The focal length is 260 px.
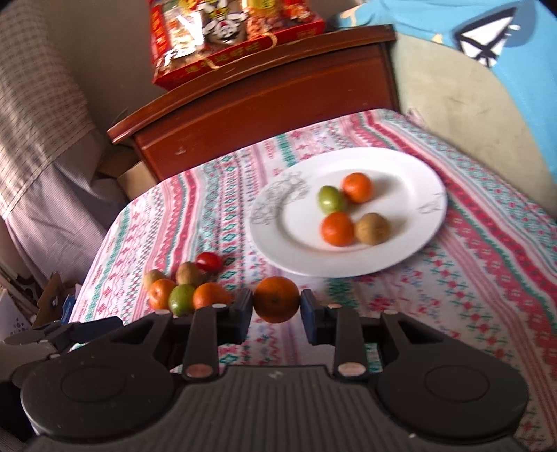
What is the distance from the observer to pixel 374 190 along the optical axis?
258mm

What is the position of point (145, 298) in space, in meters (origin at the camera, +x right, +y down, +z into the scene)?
(-0.148, 0.074, 0.262)

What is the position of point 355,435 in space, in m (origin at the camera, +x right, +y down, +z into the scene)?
(0.015, 0.038, 0.036)

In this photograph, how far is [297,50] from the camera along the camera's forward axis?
304mm

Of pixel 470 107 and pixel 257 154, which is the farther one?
pixel 257 154

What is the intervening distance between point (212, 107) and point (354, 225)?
28.6 centimetres

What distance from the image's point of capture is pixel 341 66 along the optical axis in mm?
336

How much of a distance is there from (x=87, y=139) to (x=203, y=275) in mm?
546

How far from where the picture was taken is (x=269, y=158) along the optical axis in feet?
1.29

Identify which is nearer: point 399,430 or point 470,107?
point 399,430

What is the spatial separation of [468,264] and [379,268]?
0.245 feet

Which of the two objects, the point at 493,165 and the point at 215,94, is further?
the point at 215,94

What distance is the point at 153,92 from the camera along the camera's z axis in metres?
0.65

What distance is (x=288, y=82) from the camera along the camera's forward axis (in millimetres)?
344

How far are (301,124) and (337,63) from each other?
121 mm

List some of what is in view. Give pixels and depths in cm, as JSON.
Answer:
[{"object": "white plate", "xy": [411, 173], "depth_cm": 24.7}, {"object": "brown kiwi", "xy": [372, 229], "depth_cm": 19.4}, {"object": "green fruit", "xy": [331, 199], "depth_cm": 23.7}]

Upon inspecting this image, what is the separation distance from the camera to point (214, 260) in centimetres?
25.0

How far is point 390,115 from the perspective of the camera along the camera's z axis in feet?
1.23
